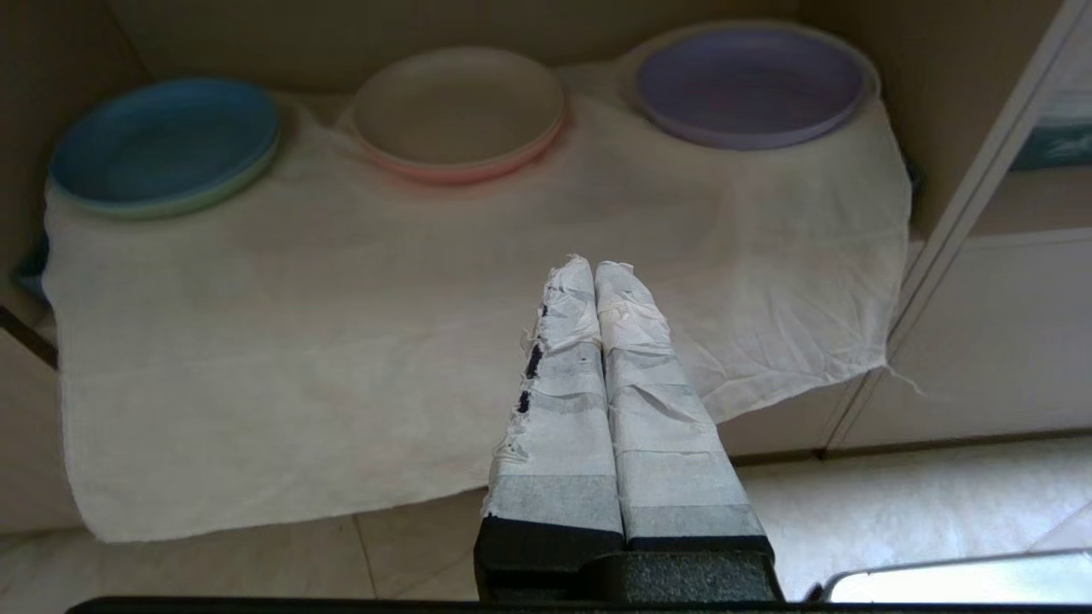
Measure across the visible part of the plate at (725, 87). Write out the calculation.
Actual size: about 23.1 cm
Endpoints: (622, 91), (876, 82)
Size in pixels = sqrt((876 - 622)^2 + (91 - 82)^2) = 254 px
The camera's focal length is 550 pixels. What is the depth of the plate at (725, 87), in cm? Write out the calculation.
Distance from the camera = focal length * actual size / size in pixels = 550 * 23.1 / 254 = 50.0 cm
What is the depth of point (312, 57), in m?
0.67
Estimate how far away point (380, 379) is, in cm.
44.3
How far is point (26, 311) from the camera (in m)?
0.49
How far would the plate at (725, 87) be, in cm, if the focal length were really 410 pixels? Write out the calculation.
Distance from the camera = focal length * actual size / size in pixels = 410 * 23.1 / 254 = 37.3 cm
